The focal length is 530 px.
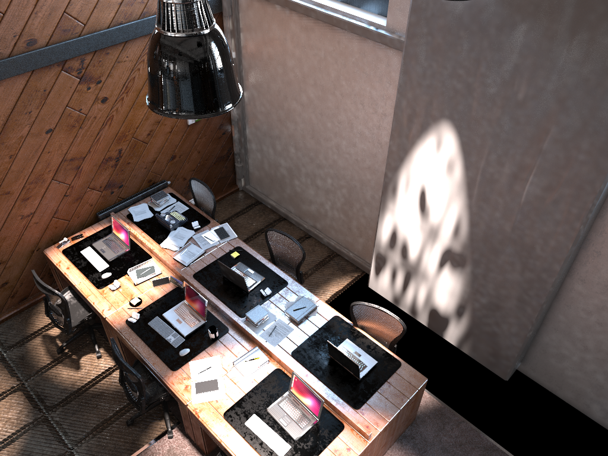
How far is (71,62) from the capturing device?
5.35m

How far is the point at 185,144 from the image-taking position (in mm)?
6990

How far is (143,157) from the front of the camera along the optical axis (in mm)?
6585

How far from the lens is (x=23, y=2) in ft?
15.6

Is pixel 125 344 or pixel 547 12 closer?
pixel 547 12

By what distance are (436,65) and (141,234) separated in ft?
12.7

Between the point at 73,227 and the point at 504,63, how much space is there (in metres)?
5.04

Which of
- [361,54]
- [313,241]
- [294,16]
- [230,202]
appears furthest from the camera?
[230,202]

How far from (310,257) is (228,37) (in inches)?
118

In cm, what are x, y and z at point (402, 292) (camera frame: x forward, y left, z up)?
(612, -115, -75)

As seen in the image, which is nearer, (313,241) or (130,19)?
(130,19)

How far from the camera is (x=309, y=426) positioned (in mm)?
4501

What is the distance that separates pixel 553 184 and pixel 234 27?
419 cm

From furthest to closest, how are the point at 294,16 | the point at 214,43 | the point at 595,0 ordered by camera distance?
the point at 294,16 → the point at 595,0 → the point at 214,43

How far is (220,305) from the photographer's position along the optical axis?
17.6 ft

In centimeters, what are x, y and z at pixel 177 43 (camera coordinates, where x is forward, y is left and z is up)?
(216, 52, 76)

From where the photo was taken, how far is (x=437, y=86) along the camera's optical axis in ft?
14.6

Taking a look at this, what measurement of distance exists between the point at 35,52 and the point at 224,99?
3.63 meters

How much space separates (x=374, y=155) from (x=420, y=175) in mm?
899

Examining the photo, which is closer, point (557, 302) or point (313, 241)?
point (557, 302)

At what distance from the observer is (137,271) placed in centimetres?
580

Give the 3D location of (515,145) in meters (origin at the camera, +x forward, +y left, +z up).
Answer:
(4.21, -1.69, 0.66)

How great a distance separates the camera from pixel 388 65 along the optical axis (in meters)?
5.13
